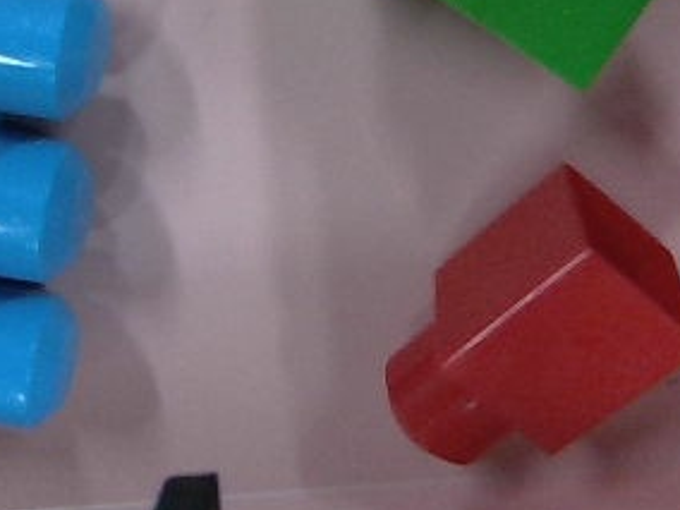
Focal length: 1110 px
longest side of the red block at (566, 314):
6.1 cm.
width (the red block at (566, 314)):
4.3 cm.
